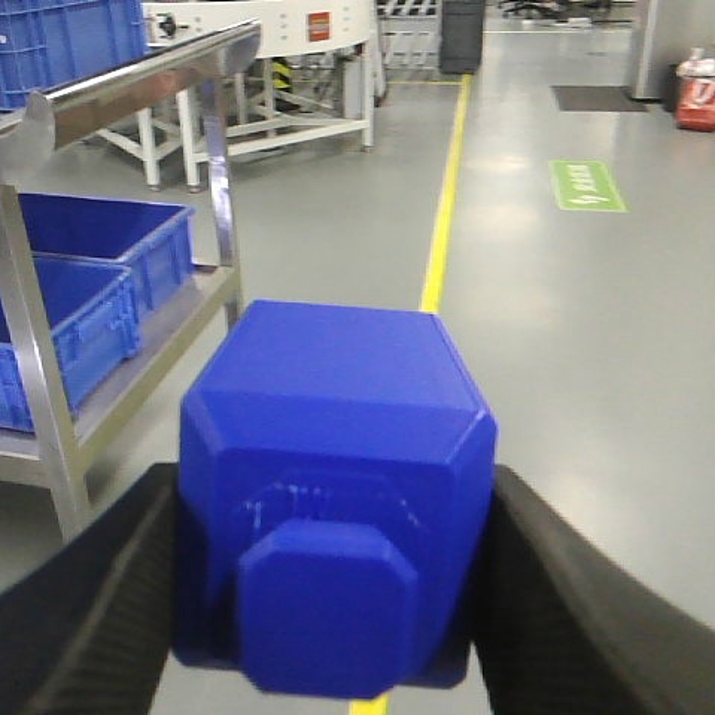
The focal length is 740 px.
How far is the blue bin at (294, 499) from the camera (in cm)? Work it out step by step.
Physical size ≈ 4.4 cm
Endpoints: (181, 492), (486, 511)
Apparent size = √((486 - 181)² + (511 - 492)²) = 306 px
Depth = focal length × physical size / apparent size = 740 × 4.4 / 306 = 10.6 cm
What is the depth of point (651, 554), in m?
1.475
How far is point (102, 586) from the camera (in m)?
0.082
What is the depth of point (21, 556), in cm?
149.8
